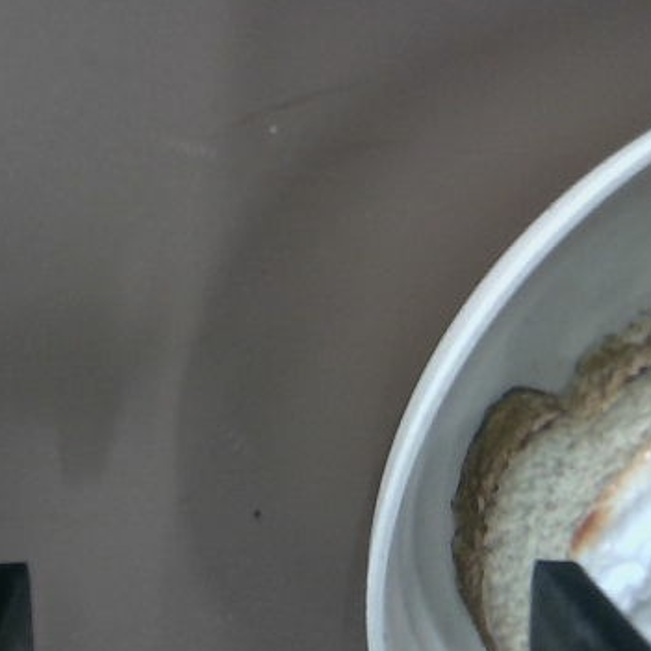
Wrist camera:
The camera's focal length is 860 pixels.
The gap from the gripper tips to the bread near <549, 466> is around 0.063 m.
